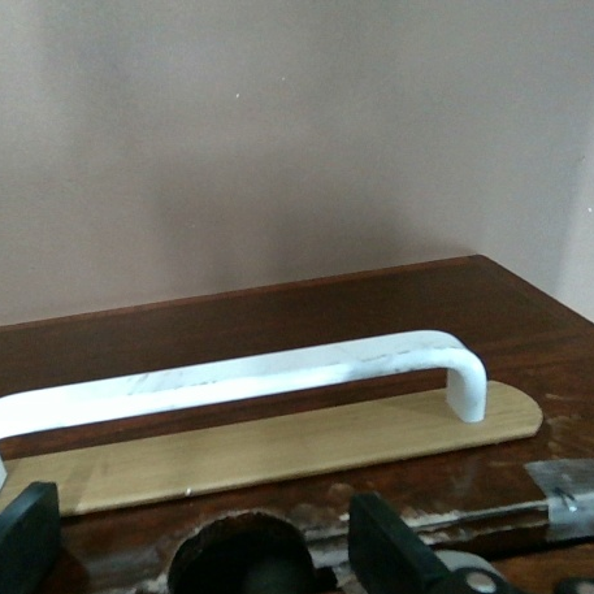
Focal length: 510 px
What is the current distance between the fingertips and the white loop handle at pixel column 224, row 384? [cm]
It measures 4.7cm.

